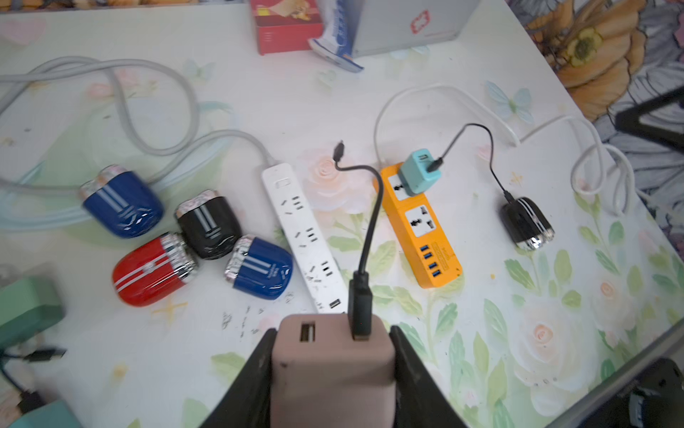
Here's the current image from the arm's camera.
[request] how far away is the mauve charger block located at (332, 370) from the camera in this shot
Answer in m.
[reply] Somewhere near 0.074 m.
[request] Can you estimate how far pixel (322, 86) is from pixel (232, 375)? Answer in m.
[reply] I get 0.389 m.
[request] Range to pixel (322, 86)? Answer in m.
[reply] Its depth is about 0.395 m.
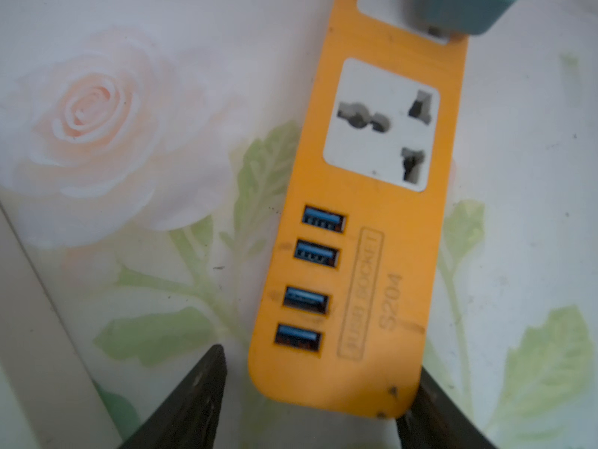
[request] how far away is the orange power strip located at (366, 252) from the camera in this shot
Answer in m.
[reply] Somewhere near 0.076 m.
[request] Can you estimate how far the white power strip located at (17, 310) is from pixel (132, 61)? Answer in m.
[reply] I get 0.111 m.
[request] Range to the white power strip located at (17, 310)? Answer in m.
[reply] Its depth is about 0.092 m.
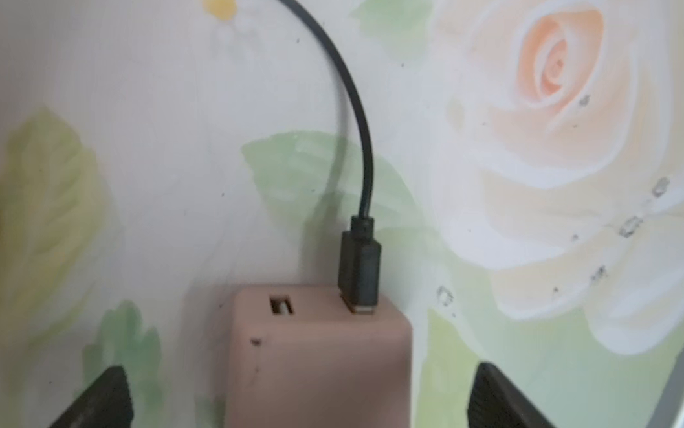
[request] how far away is pixel (145, 178) from the camera in this shot
Answer in m.
[reply] Somewhere near 0.103 m.
[request] Can you estimate how far pixel (431, 138) is from pixel (596, 16)? Answer in m.
[reply] I get 0.059 m.
[request] Range to pixel (654, 2)? Answer in m.
[reply] Its depth is about 0.128 m.
